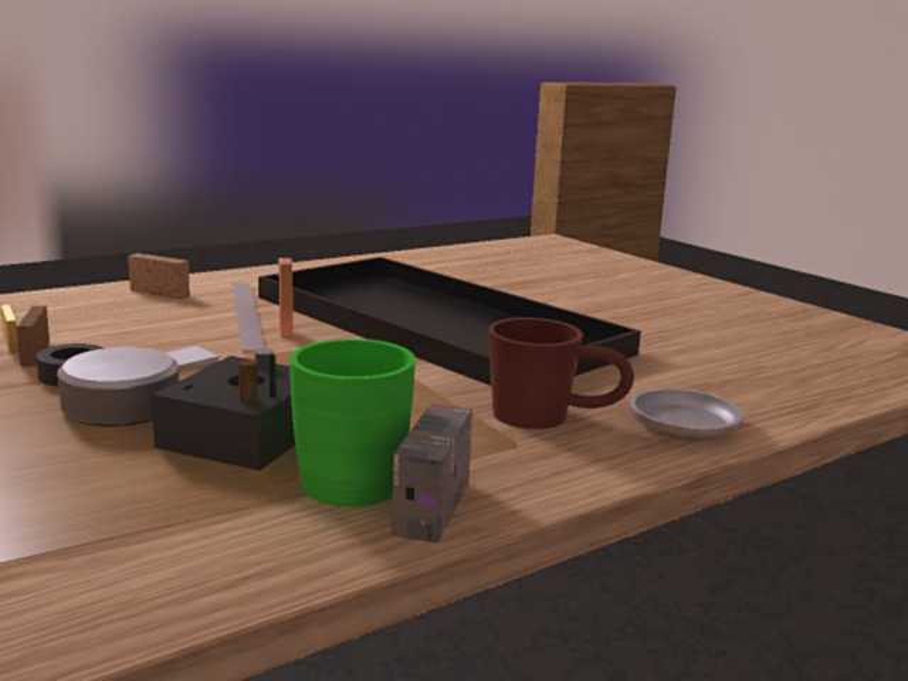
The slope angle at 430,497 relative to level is 90°.
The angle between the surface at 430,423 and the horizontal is 0°.
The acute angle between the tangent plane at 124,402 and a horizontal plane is 90°.
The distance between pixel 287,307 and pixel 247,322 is 6 centimeters.
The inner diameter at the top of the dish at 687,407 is 8 centimeters.
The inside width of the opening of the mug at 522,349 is 6 centimeters.
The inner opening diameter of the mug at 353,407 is 7 centimeters.
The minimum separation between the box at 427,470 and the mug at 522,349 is 10 centimeters.
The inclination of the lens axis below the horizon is 18°.
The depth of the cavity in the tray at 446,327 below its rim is 2 centimeters.
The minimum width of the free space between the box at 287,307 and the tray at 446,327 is 4 centimeters.
